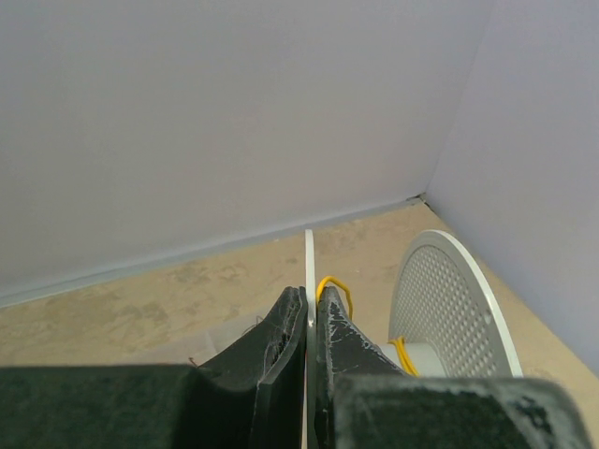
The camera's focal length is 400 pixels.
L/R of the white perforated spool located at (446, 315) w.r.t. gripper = right
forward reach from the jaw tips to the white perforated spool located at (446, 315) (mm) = 15
